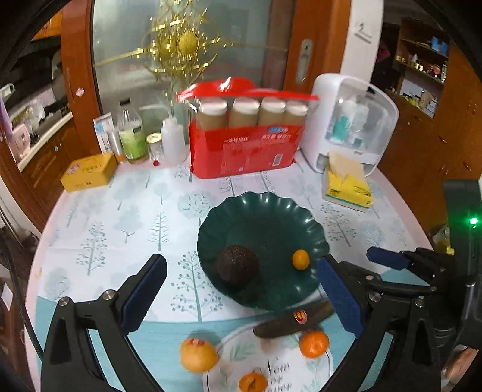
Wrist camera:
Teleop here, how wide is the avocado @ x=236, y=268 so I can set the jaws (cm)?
6.2 centimetres.

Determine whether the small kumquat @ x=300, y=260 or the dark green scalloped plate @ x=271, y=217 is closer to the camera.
The small kumquat.

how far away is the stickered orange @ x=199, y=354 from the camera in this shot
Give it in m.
0.170 metres.

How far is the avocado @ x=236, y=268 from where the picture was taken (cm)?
24.9 centimetres.

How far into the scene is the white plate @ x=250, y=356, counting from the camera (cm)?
20.5 centimetres.

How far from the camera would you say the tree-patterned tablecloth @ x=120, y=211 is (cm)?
36.2 centimetres.

